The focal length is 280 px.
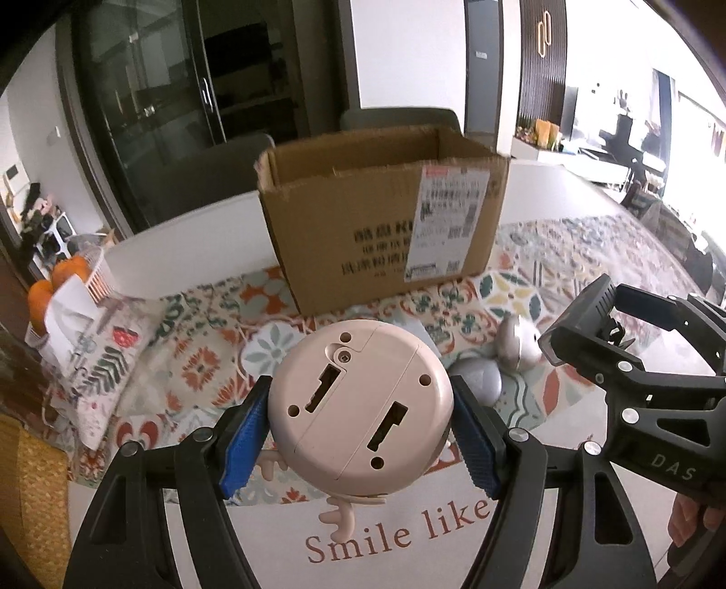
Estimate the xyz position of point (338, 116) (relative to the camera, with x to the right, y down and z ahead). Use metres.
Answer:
(-0.123, -1.087, 1.310)

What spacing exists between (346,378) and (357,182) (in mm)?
160

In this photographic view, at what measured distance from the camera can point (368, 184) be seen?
0.666 feet

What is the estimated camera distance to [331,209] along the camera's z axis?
21.1cm

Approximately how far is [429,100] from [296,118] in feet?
2.473

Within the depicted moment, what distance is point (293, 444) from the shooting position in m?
0.083

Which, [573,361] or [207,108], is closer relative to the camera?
[573,361]

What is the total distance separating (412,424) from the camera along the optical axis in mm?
86

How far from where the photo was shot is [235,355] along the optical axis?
277mm

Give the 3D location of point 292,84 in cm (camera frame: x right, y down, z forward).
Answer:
(-37.1, -123.0, 113.8)

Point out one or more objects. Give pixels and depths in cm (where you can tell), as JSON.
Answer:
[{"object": "round pink toy", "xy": [360, 410], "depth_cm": 8.9}, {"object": "tissue pouch", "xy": [95, 363]}]

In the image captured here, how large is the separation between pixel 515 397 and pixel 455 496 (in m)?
0.108

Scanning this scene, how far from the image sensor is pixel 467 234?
27.2 centimetres

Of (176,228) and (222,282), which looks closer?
(222,282)

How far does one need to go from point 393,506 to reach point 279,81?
337.3 centimetres

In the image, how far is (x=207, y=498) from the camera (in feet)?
0.154

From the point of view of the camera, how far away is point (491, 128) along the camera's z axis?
2.815 metres

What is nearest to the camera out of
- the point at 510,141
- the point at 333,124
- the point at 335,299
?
the point at 335,299
